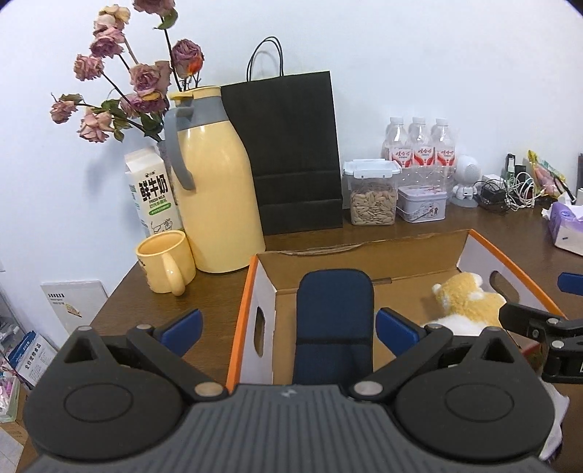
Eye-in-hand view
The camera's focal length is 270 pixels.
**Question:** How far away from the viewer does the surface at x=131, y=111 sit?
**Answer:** 45.5 centimetres.

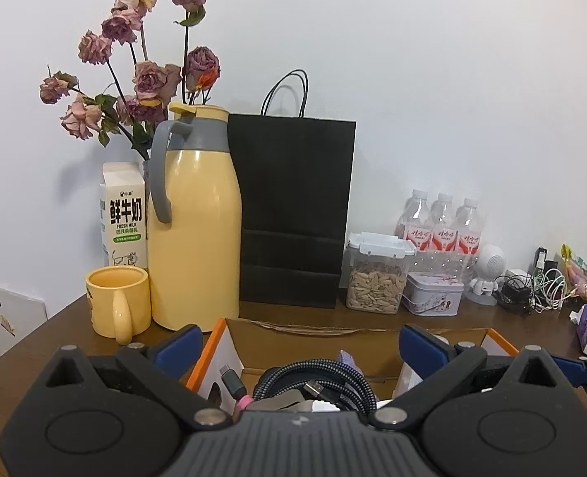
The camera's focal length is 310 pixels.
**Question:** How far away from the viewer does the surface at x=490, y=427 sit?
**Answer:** 4.6 centimetres.

